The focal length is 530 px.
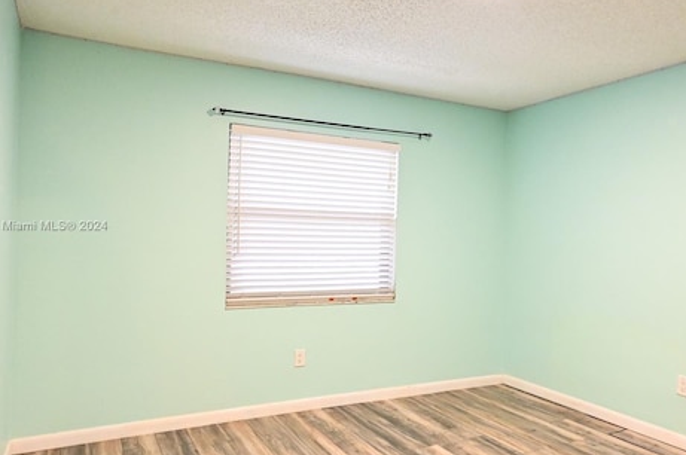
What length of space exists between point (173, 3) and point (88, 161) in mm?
1114

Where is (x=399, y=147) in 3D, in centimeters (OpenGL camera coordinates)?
(45, 62, -407)

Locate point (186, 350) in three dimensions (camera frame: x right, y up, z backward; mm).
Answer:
(-970, -771, -3433)

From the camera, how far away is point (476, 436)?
3.23m

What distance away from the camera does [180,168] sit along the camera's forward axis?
3.43m

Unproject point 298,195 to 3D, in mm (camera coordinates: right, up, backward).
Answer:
(-303, 224, -3747)

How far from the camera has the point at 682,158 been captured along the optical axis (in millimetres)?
3063

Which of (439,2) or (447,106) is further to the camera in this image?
(447,106)

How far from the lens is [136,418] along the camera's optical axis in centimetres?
330

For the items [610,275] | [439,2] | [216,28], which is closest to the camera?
[439,2]

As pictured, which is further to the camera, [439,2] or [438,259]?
[438,259]

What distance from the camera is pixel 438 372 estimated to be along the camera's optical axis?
4.22 meters

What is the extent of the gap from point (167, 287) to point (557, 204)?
9.43ft

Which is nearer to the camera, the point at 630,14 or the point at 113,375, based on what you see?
the point at 630,14

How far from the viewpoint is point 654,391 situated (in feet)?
10.4

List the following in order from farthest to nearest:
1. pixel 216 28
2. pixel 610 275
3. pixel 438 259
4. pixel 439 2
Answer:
pixel 438 259
pixel 610 275
pixel 216 28
pixel 439 2

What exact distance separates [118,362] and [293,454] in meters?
1.19

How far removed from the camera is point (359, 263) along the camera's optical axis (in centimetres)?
397

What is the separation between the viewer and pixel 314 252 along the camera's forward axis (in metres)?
3.82

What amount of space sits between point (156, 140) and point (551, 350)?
10.5 feet

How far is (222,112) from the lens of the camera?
349 cm

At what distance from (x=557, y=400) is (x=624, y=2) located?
283cm

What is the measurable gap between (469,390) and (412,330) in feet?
2.35
